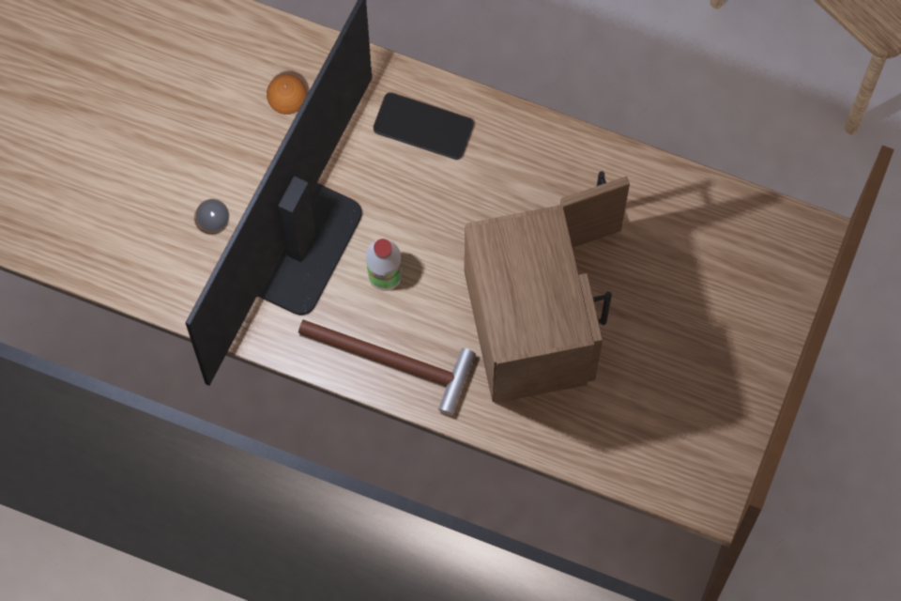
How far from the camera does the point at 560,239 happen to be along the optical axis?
14.942 ft

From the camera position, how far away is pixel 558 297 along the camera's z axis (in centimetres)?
452.8

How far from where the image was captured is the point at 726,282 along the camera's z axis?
479.8 cm

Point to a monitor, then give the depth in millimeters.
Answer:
(282, 213), 4570 millimeters

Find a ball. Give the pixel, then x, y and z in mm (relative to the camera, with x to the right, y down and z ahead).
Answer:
(212, 215), at (-394, -141, 4773)

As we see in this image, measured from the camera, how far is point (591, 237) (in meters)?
4.791

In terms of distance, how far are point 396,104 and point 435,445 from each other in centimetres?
97.9

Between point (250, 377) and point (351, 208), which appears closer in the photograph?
point (351, 208)

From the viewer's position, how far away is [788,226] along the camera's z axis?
4825 millimetres

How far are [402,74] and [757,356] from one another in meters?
0.771

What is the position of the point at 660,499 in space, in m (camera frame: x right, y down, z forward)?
(0.342, 0.323, 4.695)

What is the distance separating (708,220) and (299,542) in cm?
86.8

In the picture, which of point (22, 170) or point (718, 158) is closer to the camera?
point (22, 170)

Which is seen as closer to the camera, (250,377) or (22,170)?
(22,170)

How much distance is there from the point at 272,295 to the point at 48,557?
105.7 cm

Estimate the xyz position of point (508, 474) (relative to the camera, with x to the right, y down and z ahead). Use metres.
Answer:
(0.113, 0.340, 5.620)

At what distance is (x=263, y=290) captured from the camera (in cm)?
478.4

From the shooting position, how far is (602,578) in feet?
13.533

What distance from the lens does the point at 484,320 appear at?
14.855 ft
